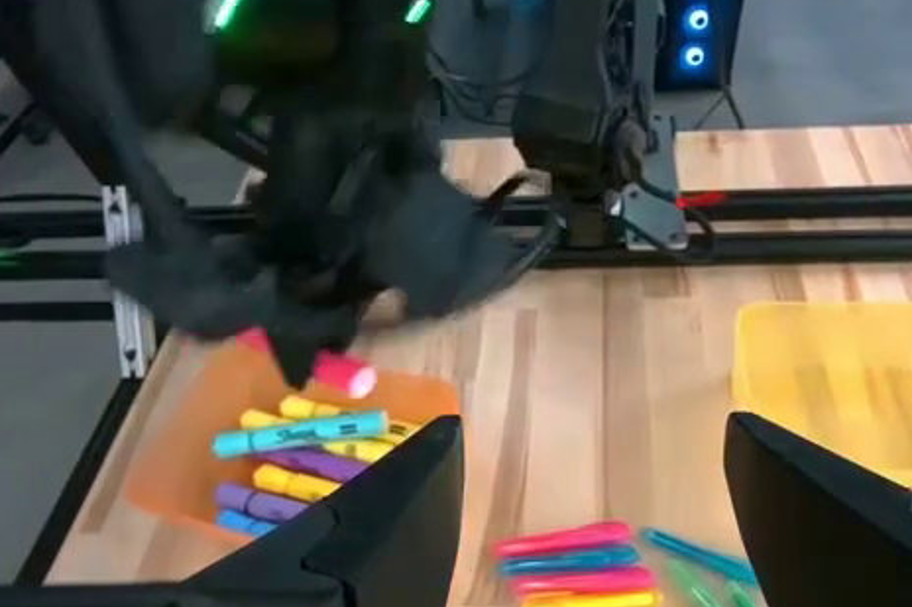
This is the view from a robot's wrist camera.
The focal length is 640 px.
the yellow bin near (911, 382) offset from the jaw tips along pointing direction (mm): 325
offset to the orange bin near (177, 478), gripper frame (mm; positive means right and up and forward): (-257, -181, 268)
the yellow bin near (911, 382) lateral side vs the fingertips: right
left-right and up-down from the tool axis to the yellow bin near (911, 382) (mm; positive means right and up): (254, -136)
